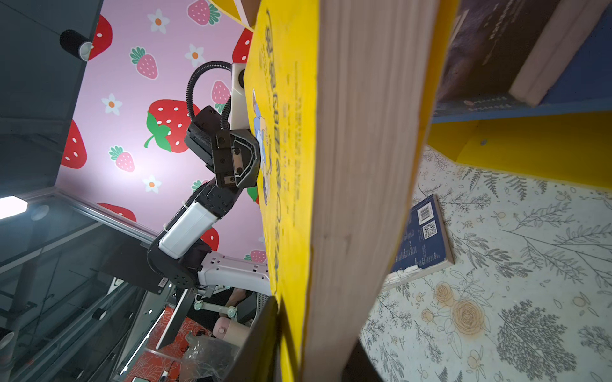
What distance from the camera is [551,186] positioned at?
24.0cm

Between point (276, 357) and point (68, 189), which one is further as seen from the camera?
point (68, 189)

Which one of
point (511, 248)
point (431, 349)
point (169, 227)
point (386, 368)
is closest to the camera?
point (511, 248)

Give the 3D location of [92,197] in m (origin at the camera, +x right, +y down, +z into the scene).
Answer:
(-0.753, 0.038, 0.768)

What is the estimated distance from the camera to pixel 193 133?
1.071 ft

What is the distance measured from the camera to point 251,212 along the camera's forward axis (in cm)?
80.9

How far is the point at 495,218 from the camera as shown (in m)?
0.280

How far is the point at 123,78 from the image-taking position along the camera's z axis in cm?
68.9

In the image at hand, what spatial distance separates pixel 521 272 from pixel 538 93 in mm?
188

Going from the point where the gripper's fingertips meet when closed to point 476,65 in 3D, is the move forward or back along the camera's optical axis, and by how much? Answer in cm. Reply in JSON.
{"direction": "forward", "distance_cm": 8.3}

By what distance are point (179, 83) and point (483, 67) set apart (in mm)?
796

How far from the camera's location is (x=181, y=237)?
440mm

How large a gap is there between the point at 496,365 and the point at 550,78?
25.0cm

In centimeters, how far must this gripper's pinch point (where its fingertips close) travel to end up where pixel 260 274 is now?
43.2

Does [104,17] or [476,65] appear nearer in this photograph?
[476,65]

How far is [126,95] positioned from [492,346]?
3.313 ft

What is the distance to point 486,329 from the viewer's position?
23.6 cm

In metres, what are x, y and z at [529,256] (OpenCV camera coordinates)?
(0.244, 0.071, 0.230)

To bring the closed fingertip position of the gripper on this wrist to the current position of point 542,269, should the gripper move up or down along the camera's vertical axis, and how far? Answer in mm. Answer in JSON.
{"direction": "down", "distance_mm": 28}

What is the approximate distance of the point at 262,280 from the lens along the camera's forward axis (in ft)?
1.605

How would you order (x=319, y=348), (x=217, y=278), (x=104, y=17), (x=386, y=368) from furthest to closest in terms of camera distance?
1. (x=104, y=17)
2. (x=217, y=278)
3. (x=386, y=368)
4. (x=319, y=348)

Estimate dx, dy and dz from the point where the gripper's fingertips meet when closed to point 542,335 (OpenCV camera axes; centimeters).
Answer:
(22.1, 7.8, 10.2)

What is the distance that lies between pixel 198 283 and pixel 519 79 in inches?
23.40

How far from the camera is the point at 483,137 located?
33.7 centimetres

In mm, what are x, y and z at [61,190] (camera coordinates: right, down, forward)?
(-853, 12, 757)

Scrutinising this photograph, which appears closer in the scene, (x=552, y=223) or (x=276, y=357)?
(x=276, y=357)

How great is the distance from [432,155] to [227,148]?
1.350 feet
